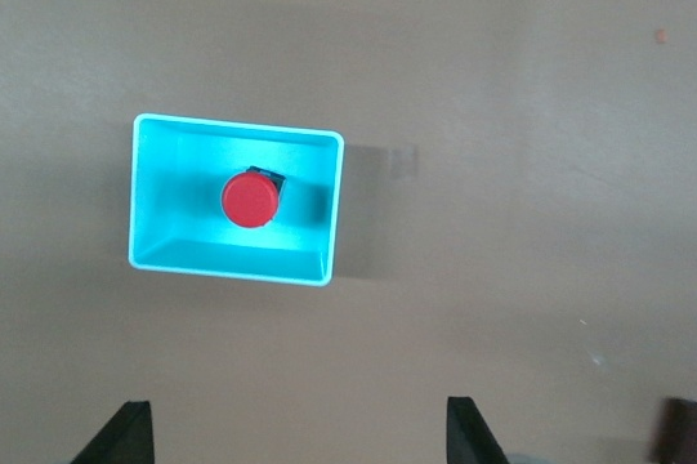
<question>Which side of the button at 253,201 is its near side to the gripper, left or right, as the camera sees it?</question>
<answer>right</answer>
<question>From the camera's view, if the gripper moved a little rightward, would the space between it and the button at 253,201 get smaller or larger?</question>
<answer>larger</answer>
